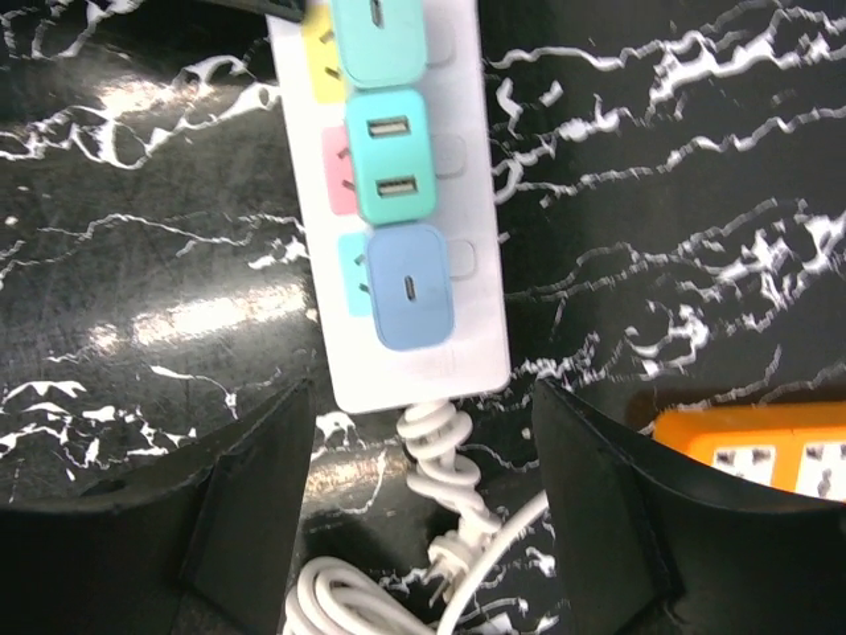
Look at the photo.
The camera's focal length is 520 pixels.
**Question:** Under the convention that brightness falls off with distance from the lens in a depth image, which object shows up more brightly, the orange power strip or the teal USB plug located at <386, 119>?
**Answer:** The teal USB plug.

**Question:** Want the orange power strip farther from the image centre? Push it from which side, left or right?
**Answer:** Left.

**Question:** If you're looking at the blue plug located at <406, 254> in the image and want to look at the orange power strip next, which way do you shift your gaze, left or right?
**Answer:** Right.

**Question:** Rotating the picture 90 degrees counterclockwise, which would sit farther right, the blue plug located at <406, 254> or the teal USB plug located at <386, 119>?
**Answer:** The blue plug.

